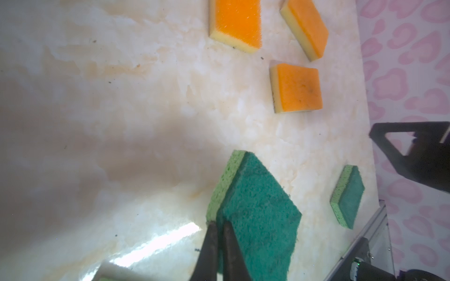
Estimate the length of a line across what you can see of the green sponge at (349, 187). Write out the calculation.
Physical span ≈ 12.5 cm
Opposite edges: (339, 222), (356, 166)
Apparent span = √((356 − 339)² + (222 − 166)²) = 59 px
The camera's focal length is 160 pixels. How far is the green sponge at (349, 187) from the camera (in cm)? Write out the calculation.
Depth = focal length × physical span ÷ apparent span = 160 × 12.5 ÷ 59 = 33.9 cm
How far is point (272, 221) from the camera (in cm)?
12.6
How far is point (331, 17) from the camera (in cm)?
38.7
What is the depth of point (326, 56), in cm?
35.7
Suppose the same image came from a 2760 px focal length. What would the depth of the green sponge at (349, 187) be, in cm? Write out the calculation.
Depth = focal length × physical span ÷ apparent span = 2760 × 12.5 ÷ 59 = 584.7 cm
